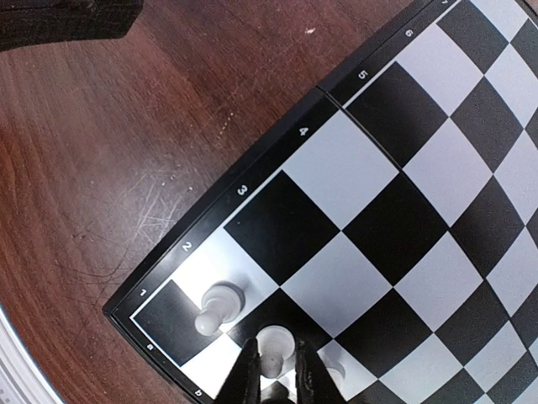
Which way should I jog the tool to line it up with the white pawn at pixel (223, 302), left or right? left
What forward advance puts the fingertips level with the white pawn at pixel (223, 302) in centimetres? roughly 1.4 cm
